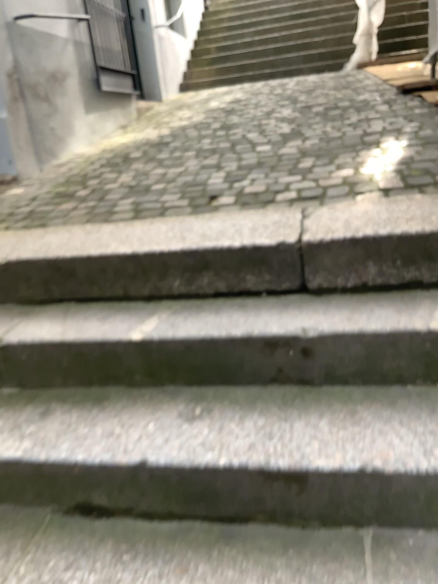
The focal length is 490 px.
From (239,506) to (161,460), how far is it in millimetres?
204

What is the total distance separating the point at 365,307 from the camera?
1.35 metres

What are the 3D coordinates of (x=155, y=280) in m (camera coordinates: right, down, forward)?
(-0.20, -0.02, 1.59)

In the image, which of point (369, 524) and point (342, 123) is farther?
point (342, 123)

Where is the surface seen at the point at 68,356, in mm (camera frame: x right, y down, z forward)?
(-437, 205, 1446)

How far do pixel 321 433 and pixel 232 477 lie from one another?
0.23 metres

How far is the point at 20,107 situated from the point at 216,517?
8.63 feet

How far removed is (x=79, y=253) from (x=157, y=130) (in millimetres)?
2591

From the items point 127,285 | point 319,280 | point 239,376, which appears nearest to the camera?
point 239,376

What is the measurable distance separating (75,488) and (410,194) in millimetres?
1471

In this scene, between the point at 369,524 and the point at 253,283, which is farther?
the point at 253,283

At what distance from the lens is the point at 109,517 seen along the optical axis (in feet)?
4.02

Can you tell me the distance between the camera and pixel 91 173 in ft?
9.58

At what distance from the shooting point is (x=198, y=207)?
6.57 feet

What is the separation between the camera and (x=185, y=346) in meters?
1.37

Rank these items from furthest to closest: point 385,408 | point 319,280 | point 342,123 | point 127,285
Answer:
point 342,123, point 127,285, point 319,280, point 385,408

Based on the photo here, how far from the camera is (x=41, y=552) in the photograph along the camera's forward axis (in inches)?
44.4

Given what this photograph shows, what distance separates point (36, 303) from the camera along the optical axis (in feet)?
5.65

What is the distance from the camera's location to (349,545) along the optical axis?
3.42 ft

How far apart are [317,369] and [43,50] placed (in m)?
2.94

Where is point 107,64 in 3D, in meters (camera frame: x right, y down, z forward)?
(-0.93, -1.87, 4.17)

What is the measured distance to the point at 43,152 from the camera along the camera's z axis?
3.12 meters

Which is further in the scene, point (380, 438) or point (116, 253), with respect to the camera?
point (116, 253)
